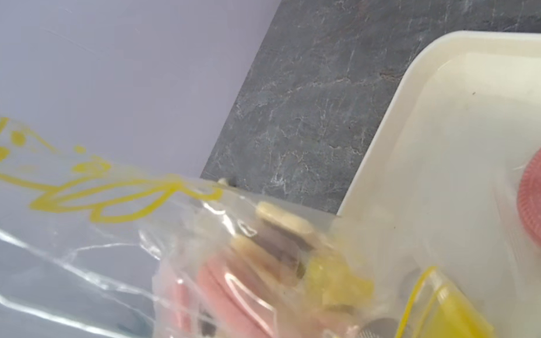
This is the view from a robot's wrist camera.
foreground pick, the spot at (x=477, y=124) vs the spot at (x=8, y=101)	spot at (x=477, y=124)
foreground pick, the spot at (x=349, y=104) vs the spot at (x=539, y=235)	spot at (x=539, y=235)
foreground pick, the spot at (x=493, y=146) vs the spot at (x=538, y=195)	spot at (x=538, y=195)
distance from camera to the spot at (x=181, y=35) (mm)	548
